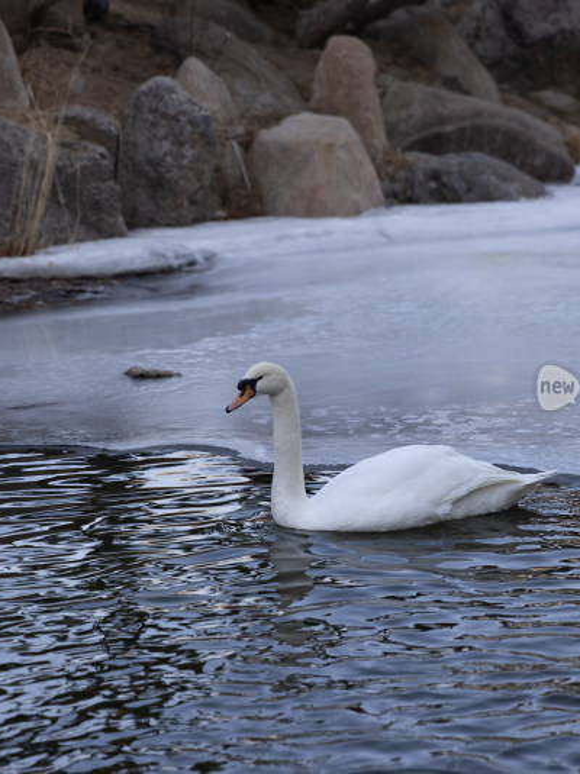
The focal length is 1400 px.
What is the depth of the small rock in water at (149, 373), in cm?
807.8
